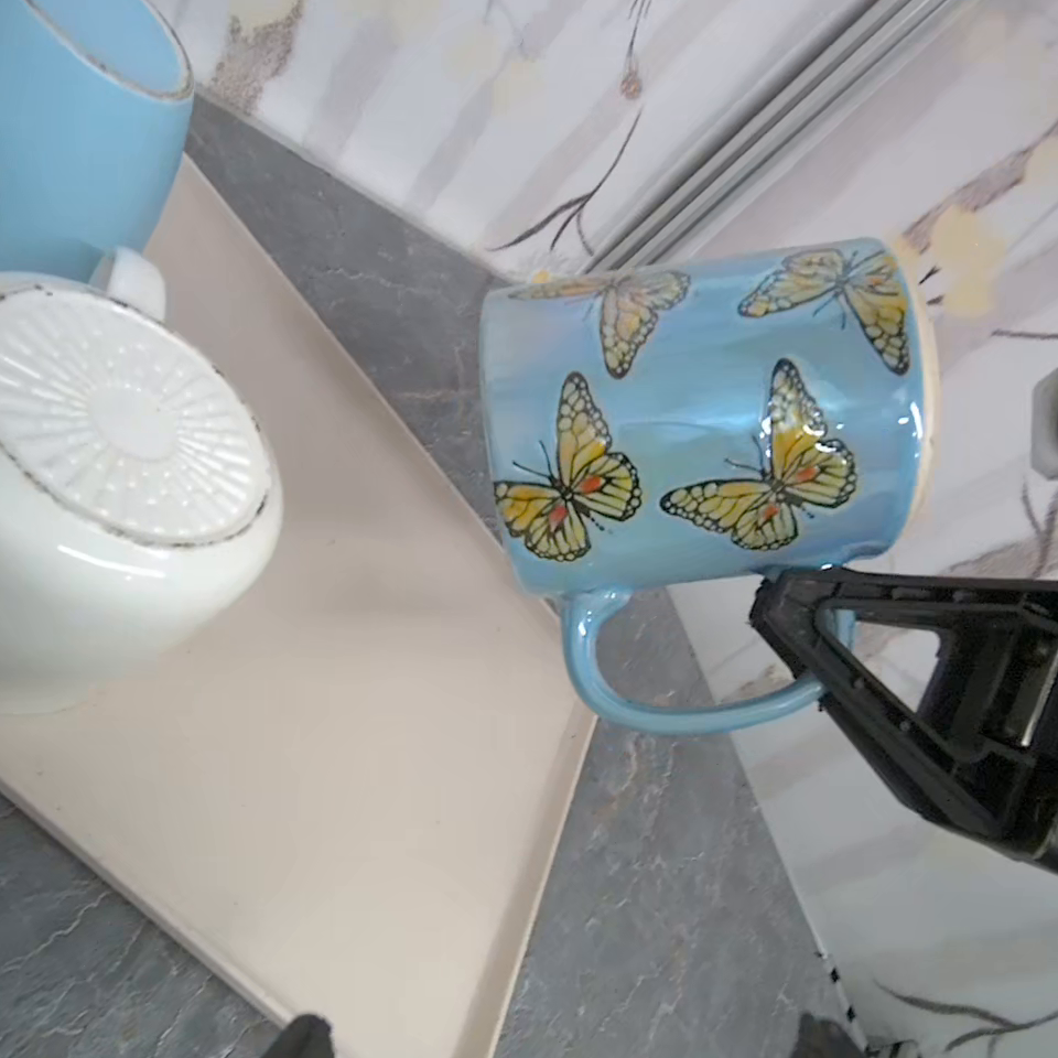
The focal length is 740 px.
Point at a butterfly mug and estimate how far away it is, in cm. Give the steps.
Position in the image: (702, 433)
Opposite edges: (499, 523), (925, 469)
Size in pixels = √((925 - 499)² + (523 - 469)²) = 429 px
True size ≈ 10.6 cm
Depth = focal length × true size / size in pixels = 740 × 10.6 / 429 = 18.3 cm
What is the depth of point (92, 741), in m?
0.23
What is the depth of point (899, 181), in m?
0.62
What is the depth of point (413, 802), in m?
0.32
